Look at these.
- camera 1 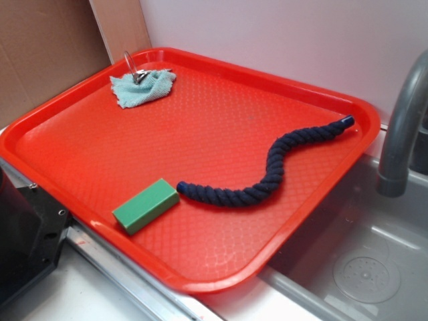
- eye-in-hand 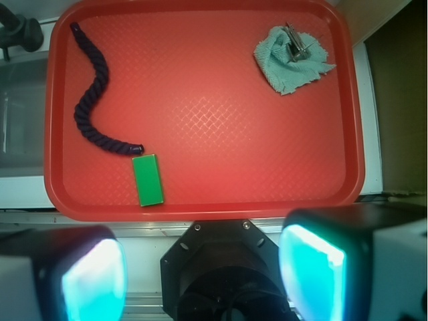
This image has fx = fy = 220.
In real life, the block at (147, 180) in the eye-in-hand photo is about 6.1 cm long.
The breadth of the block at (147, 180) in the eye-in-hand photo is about 3.0 cm.
